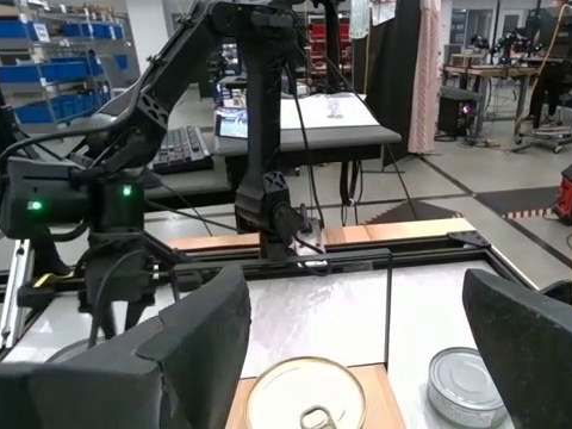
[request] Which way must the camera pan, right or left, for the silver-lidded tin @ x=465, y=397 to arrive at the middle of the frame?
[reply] Right
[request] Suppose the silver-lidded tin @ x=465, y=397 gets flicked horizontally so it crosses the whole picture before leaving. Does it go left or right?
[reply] Left
